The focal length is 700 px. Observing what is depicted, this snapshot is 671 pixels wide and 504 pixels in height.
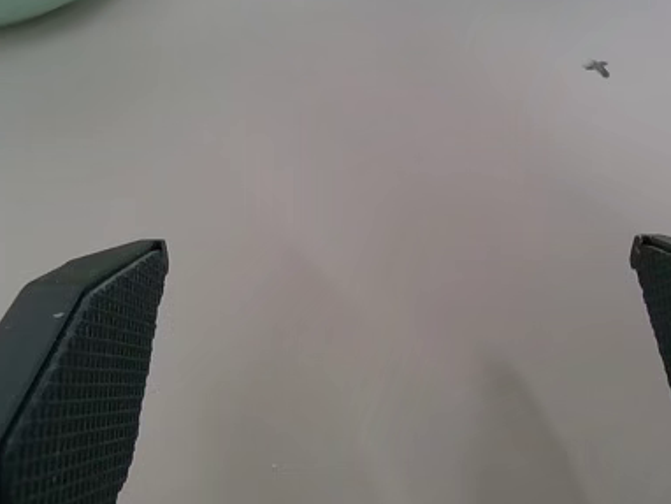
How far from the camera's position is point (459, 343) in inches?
5.55

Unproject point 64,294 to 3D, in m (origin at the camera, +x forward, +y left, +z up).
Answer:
(0.077, 0.030, -0.005)

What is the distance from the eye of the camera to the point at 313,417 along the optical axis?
0.421ft

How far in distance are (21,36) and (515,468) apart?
0.204 meters

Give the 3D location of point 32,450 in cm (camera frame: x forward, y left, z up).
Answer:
(6.3, 2.7, -1.8)

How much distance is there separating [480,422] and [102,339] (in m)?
0.076

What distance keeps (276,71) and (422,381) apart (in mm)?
117

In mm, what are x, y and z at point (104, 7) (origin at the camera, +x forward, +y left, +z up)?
(239, 82, 87)

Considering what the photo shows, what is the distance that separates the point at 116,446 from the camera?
8.2 centimetres

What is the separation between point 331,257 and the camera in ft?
0.514

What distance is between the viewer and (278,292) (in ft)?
0.487

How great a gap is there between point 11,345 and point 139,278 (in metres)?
0.025

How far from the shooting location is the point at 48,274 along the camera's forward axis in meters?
0.083

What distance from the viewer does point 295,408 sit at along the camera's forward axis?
5.08 inches

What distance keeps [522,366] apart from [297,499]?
0.165 feet

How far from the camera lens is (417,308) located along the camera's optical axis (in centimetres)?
14.7

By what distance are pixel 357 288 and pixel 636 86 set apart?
114 mm

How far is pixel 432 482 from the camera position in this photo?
0.122 m
